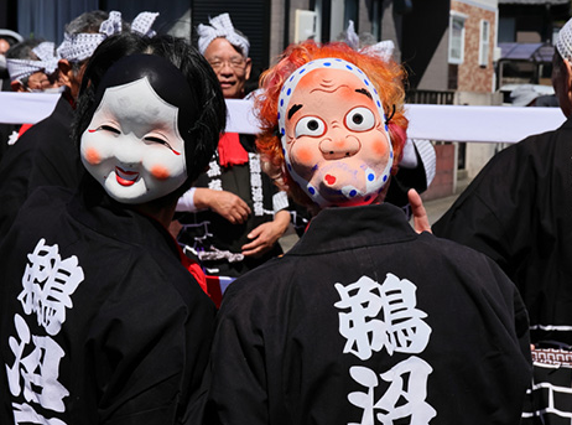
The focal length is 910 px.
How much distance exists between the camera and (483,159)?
17730mm

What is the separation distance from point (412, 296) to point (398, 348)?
3.8 inches

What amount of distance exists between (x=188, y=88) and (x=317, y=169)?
1.18ft

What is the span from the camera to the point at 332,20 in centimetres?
1376

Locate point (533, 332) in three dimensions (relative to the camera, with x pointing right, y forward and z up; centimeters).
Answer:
(73, 269, -35)

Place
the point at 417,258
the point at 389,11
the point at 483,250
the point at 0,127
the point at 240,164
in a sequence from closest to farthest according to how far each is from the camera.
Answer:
the point at 417,258
the point at 483,250
the point at 240,164
the point at 0,127
the point at 389,11

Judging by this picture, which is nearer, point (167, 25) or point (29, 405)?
point (29, 405)

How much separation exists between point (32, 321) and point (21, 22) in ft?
38.9

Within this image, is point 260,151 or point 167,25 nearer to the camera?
point 260,151

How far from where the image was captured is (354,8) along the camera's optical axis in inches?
571

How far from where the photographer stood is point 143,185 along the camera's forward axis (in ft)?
6.00

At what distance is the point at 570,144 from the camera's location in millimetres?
2642

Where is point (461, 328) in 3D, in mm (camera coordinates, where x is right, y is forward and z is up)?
(314, 1638, -209)

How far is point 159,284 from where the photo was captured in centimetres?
175

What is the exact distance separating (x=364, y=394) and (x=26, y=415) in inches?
28.8

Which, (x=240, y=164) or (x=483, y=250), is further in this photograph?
(x=240, y=164)

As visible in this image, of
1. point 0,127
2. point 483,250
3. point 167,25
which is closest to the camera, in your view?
point 483,250

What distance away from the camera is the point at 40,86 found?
222 inches

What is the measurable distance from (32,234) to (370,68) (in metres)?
0.77

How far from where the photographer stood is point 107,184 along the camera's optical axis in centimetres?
184

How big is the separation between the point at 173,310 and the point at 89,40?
143 centimetres

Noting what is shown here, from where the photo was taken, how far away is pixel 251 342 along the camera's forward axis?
1615mm

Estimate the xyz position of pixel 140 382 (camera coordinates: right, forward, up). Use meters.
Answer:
(-0.27, 1.71, -0.31)
